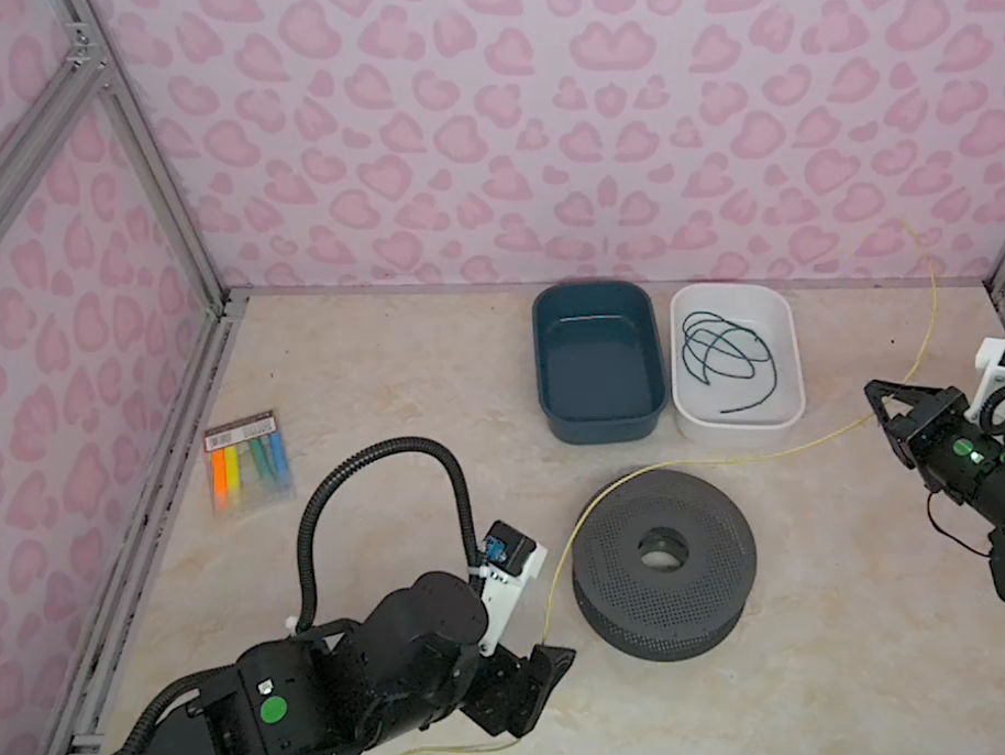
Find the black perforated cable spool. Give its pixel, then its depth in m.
(674, 592), 0.860 m
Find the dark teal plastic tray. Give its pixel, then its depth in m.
(602, 342), 1.171 m
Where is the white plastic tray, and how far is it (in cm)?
(737, 370), 112.4 cm
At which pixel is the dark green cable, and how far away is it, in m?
(770, 351), 1.152 m
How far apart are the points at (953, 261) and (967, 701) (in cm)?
65.3
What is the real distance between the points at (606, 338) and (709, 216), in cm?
22.9
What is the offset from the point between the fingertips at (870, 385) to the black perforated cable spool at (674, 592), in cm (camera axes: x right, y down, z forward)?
-18.2, 21.8, 6.1
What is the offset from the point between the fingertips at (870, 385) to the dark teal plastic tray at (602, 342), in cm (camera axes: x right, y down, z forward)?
-24.5, -4.9, 37.1
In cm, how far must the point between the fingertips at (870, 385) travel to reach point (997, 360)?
11.5
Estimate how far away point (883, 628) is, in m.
0.906
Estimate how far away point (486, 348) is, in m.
1.167
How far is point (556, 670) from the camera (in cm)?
67.2
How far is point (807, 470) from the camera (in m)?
1.034
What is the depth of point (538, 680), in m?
0.624
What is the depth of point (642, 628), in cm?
83.6
